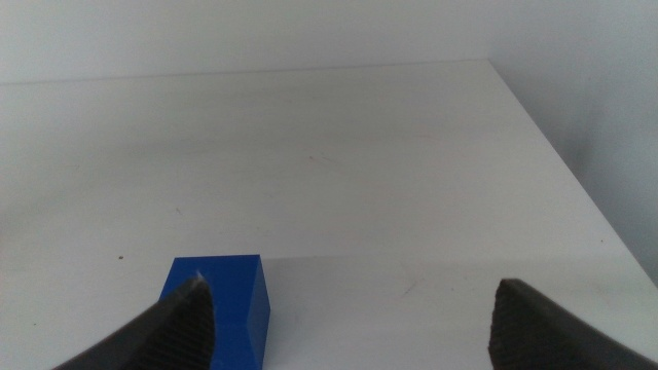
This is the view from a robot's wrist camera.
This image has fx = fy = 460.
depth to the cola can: No cola can in view
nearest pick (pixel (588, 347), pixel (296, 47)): Pixel (588, 347)
